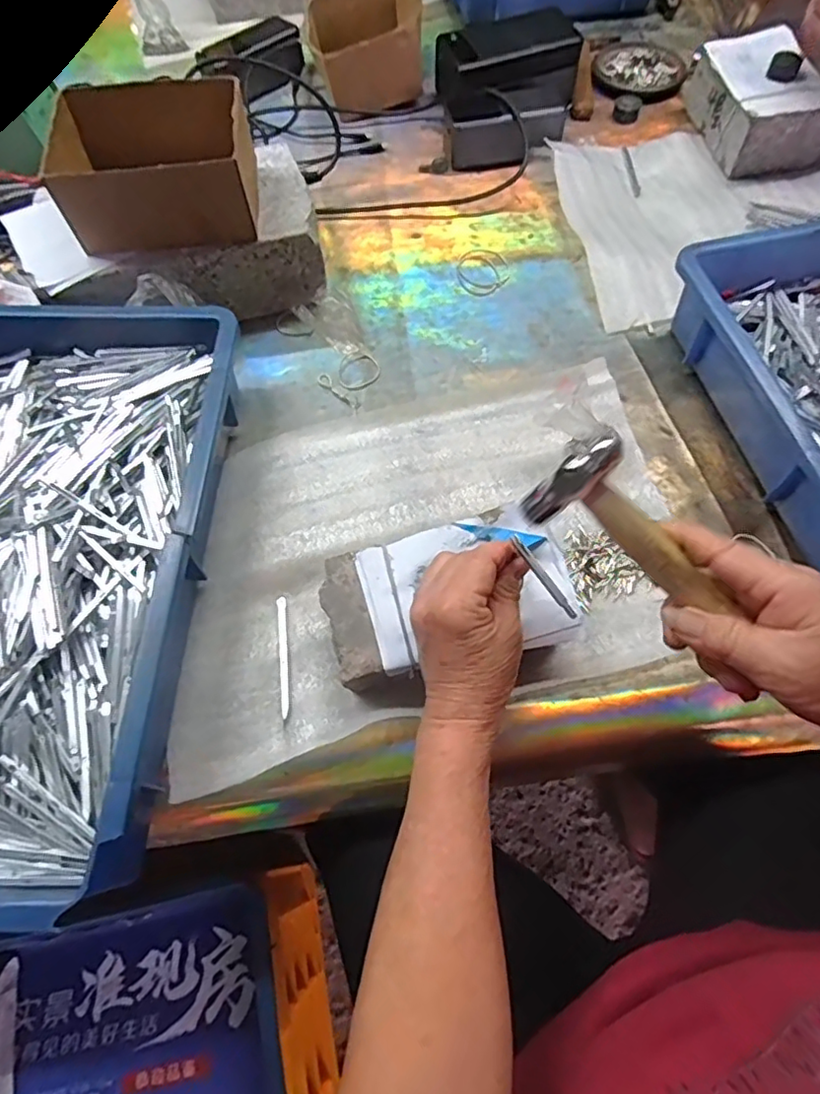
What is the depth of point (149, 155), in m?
0.46
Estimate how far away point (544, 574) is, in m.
0.34
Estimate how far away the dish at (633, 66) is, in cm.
75.6
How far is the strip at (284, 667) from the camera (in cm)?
43.0
